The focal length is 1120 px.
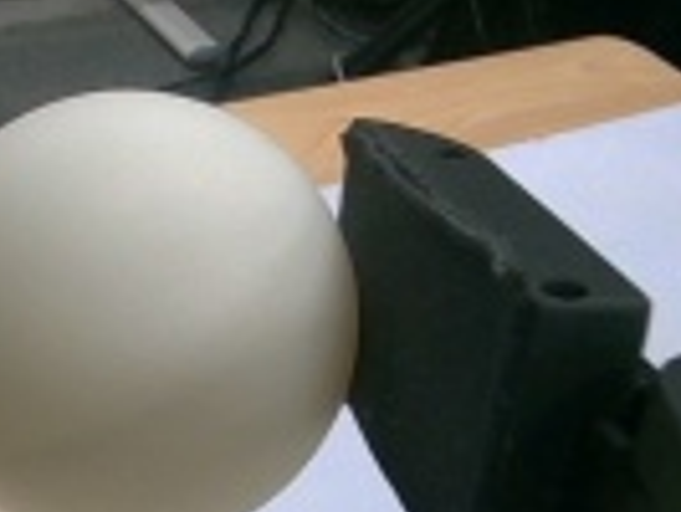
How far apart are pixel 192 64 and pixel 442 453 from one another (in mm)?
1907

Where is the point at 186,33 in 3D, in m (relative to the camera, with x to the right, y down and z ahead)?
(-0.276, -0.397, 1.997)

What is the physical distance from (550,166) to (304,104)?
0.438 feet

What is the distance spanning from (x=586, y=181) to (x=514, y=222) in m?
0.53

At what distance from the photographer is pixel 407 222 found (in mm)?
104

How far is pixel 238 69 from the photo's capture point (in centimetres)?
199.4

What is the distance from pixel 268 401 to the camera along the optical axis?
10.4 cm

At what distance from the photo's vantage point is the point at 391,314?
107 mm

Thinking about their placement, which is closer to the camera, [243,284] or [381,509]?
[243,284]

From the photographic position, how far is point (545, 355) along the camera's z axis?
0.287 ft

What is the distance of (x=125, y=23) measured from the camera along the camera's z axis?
203.9 cm

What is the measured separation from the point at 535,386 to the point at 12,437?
0.147ft

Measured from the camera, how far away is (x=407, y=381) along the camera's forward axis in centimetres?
10.4

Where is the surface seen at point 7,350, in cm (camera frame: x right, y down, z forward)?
(-3.0, 0.9, 9.7)

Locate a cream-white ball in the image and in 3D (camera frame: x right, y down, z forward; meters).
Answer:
(130,314), at (-0.019, 0.005, 0.098)

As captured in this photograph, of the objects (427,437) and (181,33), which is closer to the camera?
(427,437)

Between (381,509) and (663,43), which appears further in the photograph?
(663,43)

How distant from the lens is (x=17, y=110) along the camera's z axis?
5.675 ft
